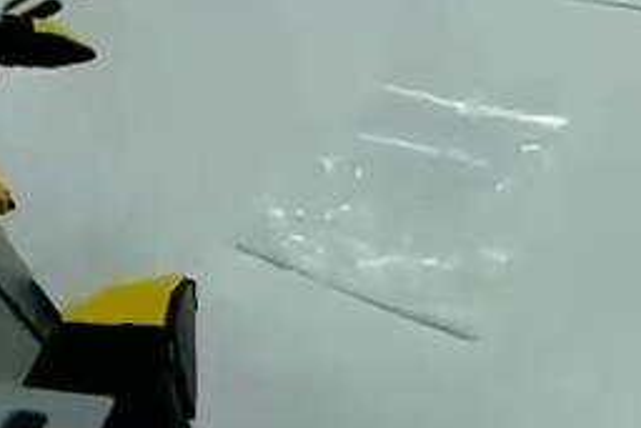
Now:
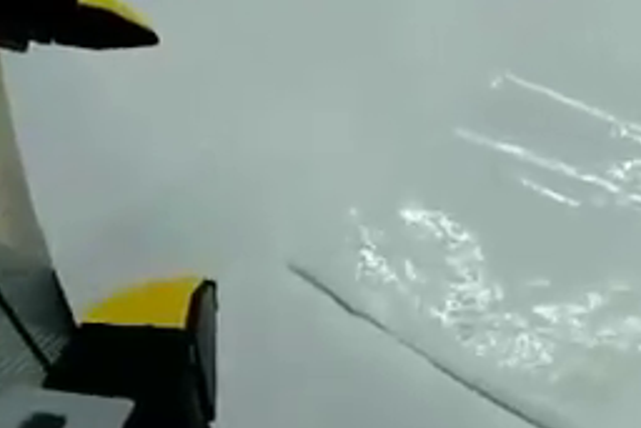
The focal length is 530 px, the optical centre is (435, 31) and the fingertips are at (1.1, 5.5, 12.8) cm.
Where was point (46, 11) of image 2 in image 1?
[9, 42]
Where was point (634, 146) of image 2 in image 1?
[502, 131]
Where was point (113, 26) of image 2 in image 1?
[65, 49]
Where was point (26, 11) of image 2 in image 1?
out of view
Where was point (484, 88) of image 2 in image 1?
[373, 98]
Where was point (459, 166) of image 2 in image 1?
[357, 157]
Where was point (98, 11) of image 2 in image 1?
[52, 37]
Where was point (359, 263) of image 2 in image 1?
[285, 233]
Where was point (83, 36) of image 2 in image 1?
[41, 60]
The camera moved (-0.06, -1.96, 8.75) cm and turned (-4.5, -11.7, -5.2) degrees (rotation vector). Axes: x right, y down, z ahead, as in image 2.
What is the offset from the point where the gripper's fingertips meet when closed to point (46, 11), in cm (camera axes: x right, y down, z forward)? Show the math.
Same point in image 1: (9, 42)
Lens distortion: too large to triangulate
Estimated depth ≈ 20.5 cm
Right of the camera ≈ -18.8 cm
Down from the camera ≈ -1.0 cm
Offset = (right, down, depth) - fingertips = (-18.8, -1.0, 20.5) - (1.1, 5.5, 12.8) = (-19.9, -6.5, 7.7) cm
Between the fingers? no
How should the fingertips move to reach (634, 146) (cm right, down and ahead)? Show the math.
Same point in image 1: (502, 131)
Lens distortion: too large to triangulate
Estimated depth ≈ 30.3 cm
Right of the camera ≈ 12.2 cm
Down from the camera ≈ 7.1 cm
Offset = (right, down, depth) - fingertips = (12.2, 7.1, 30.3) - (1.1, 5.5, 12.8) = (11.1, 1.6, 17.5) cm
Between the fingers? no
